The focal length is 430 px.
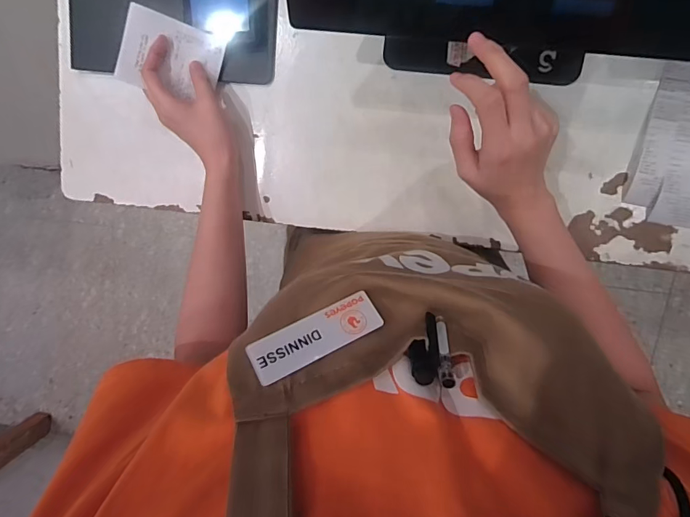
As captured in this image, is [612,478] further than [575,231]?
No

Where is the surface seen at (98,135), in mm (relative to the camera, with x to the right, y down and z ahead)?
(-301, -150, 520)

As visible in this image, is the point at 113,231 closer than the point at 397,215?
No

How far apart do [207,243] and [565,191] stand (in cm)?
39.8

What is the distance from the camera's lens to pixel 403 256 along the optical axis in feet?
1.069

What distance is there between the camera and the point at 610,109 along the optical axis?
0.456 metres

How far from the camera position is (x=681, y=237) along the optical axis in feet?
1.574

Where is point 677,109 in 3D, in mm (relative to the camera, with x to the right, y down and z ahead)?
(355, -159, 454)

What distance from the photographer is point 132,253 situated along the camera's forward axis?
1390mm

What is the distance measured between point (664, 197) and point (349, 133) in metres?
0.354

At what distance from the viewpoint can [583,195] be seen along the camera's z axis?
1.575ft

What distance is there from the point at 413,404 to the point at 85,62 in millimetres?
545

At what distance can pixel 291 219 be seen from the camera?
0.514 meters

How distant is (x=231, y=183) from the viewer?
46.9cm

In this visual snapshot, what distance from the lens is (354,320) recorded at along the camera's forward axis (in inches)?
9.45

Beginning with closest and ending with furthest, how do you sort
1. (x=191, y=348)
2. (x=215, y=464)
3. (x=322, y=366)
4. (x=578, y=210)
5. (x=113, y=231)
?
(x=215, y=464)
(x=322, y=366)
(x=191, y=348)
(x=578, y=210)
(x=113, y=231)

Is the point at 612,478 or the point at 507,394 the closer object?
the point at 612,478

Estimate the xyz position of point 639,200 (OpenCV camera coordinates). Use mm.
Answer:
(325, -64, 469)

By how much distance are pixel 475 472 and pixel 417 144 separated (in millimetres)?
371

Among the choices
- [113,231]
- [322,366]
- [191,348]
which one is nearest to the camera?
[322,366]

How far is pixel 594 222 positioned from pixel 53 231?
150.8cm

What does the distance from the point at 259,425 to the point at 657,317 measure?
5.115ft

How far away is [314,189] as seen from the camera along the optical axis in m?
0.508
